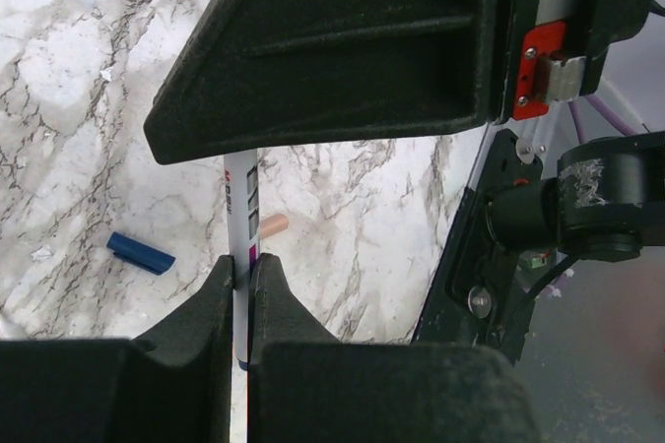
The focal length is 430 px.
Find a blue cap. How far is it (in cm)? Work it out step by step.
Location: (133, 251)
Edges: (109, 242), (168, 267)
Span in pixels = √((168 - 109)² + (267 - 242)²) = 64 px
True span ≈ 3.9 cm
Depth = focal length × true span / span in pixels = 430 × 3.9 / 64 = 26.2 cm
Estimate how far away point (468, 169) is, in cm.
42.3
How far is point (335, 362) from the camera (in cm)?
3.4
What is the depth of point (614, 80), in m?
0.569
